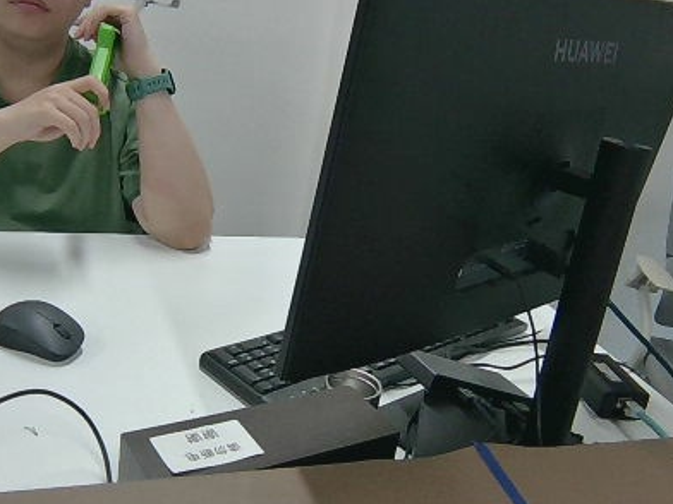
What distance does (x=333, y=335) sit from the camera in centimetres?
62.1

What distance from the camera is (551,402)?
0.732 m

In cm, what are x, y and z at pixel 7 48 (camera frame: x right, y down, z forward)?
(-47.1, -29.2, 111.8)

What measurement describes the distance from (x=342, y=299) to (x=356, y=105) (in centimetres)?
15.5

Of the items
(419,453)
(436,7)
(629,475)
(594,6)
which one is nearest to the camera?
(436,7)

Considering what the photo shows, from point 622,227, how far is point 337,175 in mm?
272

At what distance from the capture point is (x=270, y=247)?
1.217m

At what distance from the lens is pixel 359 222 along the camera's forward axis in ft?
1.908

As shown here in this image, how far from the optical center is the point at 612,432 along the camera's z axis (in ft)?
2.890

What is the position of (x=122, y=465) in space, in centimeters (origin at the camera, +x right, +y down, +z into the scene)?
(-17.1, 17.2, 62.8)

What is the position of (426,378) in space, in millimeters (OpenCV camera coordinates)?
(90, 126, 797)

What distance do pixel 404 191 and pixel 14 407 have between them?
43.3cm

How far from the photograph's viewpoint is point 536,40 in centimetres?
62.9

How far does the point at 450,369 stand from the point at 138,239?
549 mm

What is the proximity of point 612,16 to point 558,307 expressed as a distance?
0.257 m

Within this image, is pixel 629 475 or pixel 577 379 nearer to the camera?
pixel 629 475

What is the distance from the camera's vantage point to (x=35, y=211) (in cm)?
116.5

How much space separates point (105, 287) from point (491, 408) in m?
0.508

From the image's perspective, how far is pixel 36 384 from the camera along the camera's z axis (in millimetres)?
784

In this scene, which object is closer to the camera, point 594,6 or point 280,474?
point 280,474

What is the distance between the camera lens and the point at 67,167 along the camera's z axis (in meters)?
1.165

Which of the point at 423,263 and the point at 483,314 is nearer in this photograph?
the point at 423,263

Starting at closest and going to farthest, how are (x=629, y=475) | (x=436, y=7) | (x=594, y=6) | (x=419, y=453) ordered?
(x=436, y=7) → (x=629, y=475) → (x=594, y=6) → (x=419, y=453)
